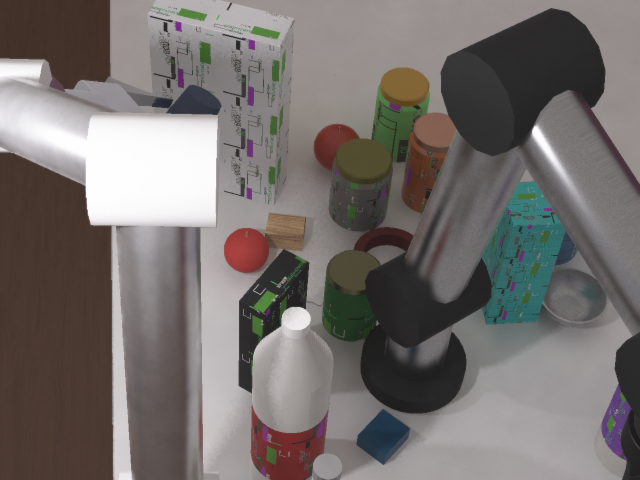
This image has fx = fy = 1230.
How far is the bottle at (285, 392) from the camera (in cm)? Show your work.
Real size ≈ 8.4 cm
Edge pixels: (252, 392), (329, 394)
Size in the image = √((329 − 252)² + (394 − 392)²) = 77 px
Depth = focal length × real size / size in the image = 1230 × 8.4 / 77 = 134.2 cm
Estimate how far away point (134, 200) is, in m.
1.02
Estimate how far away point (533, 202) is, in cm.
153.6
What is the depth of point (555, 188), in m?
1.11
